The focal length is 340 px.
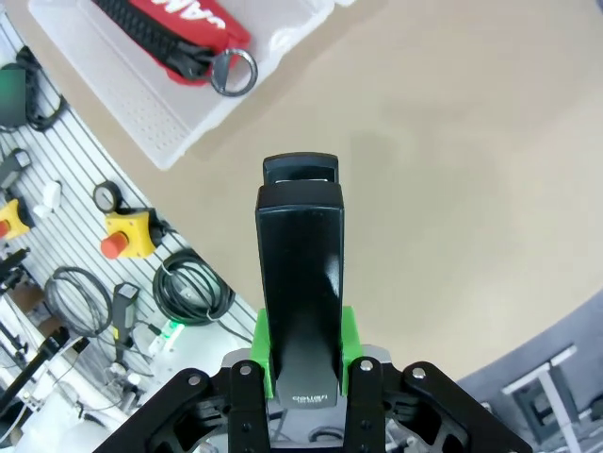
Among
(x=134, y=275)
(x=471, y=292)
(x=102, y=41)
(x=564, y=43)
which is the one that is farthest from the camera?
(x=134, y=275)

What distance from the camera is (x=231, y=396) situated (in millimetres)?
92

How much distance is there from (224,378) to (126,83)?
339 millimetres

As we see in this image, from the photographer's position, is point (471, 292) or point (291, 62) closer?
point (291, 62)

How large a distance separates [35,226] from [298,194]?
2.663ft

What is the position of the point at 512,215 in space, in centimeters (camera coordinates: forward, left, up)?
(34.5, -24.3, 2.0)

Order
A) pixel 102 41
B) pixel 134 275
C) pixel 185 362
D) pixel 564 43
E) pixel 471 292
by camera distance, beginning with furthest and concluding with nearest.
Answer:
1. pixel 134 275
2. pixel 185 362
3. pixel 471 292
4. pixel 102 41
5. pixel 564 43

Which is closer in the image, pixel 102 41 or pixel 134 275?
pixel 102 41

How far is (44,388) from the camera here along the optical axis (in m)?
0.75

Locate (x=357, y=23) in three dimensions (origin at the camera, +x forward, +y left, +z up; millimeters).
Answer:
(286, -54, 203)

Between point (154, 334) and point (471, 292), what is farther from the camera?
point (154, 334)

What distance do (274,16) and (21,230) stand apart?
0.70 m

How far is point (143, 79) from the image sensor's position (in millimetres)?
335

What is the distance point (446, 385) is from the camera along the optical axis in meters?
0.09

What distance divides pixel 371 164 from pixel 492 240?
6.79 inches

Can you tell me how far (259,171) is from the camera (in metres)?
0.37

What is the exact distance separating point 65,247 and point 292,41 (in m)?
0.65

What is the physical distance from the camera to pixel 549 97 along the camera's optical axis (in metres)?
0.28

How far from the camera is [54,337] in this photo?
0.70 meters

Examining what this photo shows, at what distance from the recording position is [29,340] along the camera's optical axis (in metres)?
0.67

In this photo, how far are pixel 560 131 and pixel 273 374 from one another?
1.255 feet

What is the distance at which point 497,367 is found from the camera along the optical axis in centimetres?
154.6

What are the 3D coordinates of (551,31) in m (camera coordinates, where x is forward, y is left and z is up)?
(0.247, -0.266, 0.215)
